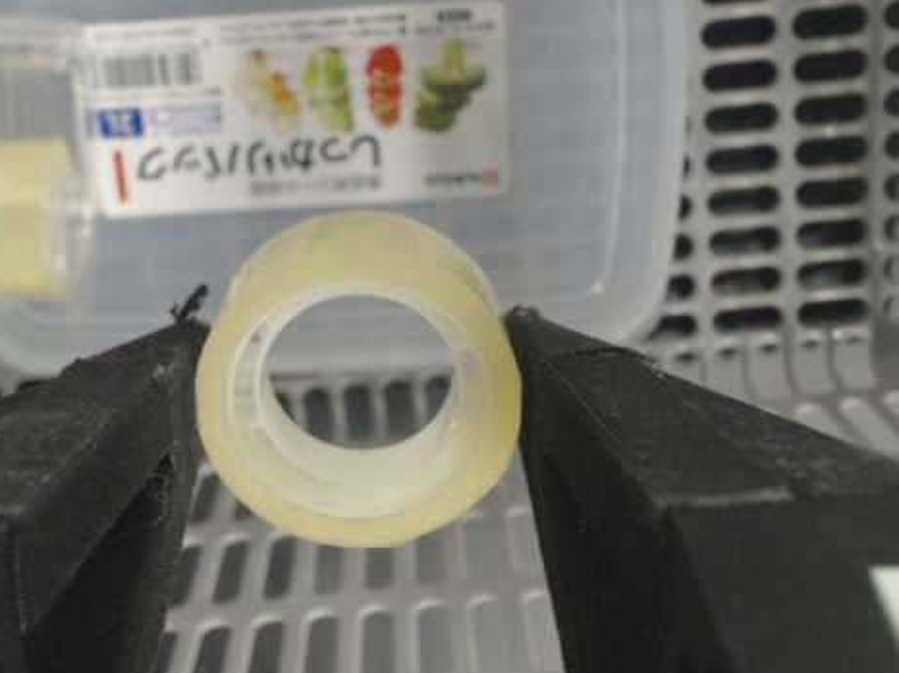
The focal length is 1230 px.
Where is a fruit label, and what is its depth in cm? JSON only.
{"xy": [377, 103], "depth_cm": 33.6}
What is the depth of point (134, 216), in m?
0.346
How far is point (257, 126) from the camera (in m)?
0.338
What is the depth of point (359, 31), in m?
0.330
